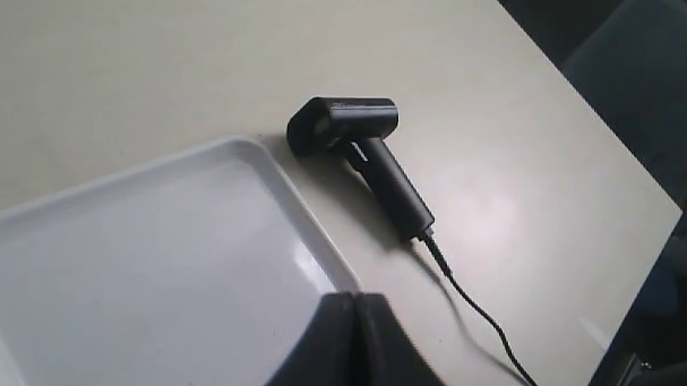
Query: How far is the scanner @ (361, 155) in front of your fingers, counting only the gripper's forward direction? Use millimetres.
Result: Approximately 418 millimetres.
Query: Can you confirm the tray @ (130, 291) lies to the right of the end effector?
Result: No.
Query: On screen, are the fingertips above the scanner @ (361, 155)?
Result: No.
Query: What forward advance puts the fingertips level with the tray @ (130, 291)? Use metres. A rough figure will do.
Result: Approximately 0.24 metres.
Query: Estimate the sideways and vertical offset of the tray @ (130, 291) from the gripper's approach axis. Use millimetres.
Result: 156 millimetres left; 134 millimetres down.
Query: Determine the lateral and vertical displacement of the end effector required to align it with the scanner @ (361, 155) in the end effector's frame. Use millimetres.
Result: 6 millimetres right; 91 millimetres down.
